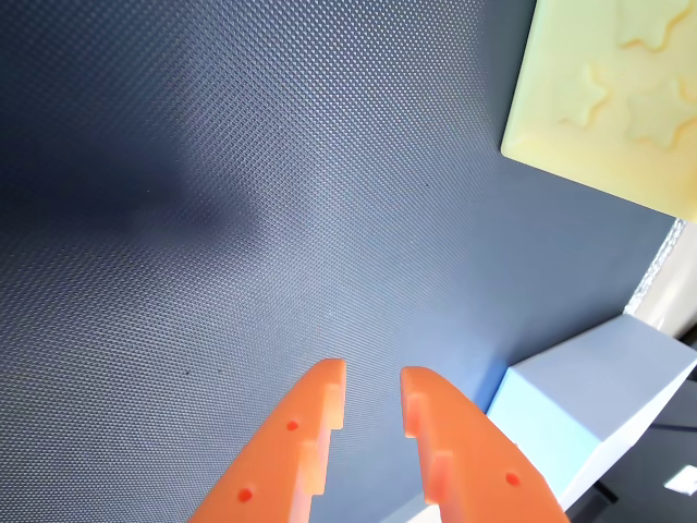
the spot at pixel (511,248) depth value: 25 cm.
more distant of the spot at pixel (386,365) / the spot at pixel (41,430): The spot at pixel (386,365).
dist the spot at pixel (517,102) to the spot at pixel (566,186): 10 cm.
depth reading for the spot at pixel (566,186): 26 cm.
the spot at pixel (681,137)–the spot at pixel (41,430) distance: 26 cm.
